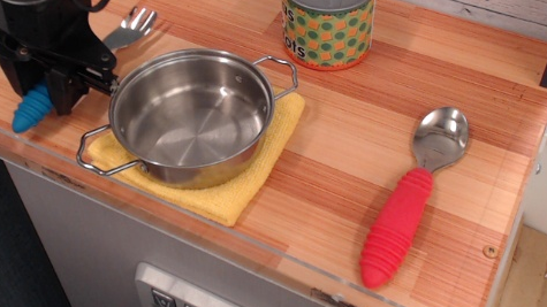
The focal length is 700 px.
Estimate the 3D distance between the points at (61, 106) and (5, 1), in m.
0.10
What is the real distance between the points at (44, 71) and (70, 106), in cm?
4.2
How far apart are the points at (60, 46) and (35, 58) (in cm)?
3.1
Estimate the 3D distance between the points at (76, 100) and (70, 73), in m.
0.05
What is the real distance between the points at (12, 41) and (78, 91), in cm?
5.6
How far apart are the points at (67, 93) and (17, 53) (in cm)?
3.9
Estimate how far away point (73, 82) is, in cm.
42.6
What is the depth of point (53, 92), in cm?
43.4
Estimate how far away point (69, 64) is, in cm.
41.9
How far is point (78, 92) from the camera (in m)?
0.46
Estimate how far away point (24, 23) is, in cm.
39.5
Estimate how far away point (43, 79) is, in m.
0.47
